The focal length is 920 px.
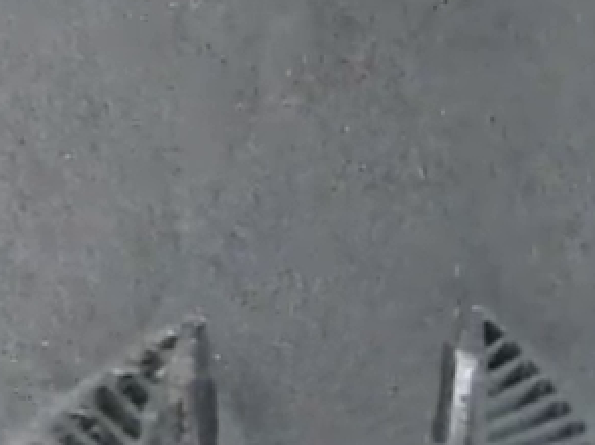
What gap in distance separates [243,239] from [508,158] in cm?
5.6

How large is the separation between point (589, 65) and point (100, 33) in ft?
0.317

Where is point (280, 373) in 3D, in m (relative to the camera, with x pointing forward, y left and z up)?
(0.184, 0.003, -0.030)

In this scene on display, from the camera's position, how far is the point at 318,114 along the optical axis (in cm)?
18.0

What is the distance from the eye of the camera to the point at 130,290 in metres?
0.178

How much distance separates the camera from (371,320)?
18.5 centimetres

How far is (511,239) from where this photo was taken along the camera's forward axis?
187mm

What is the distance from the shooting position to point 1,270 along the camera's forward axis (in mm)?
175

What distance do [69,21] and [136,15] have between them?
0.012 metres

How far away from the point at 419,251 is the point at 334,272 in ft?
0.058

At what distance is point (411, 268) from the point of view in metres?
0.185

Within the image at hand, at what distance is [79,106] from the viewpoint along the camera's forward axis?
0.569 ft

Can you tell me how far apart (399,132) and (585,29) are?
4.2cm

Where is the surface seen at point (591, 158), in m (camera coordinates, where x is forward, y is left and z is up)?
(0.188, -0.059, 0.013)

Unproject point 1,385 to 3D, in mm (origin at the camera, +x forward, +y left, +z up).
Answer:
(177, 57, -32)

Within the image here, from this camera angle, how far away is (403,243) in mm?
185

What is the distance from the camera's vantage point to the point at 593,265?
190 mm
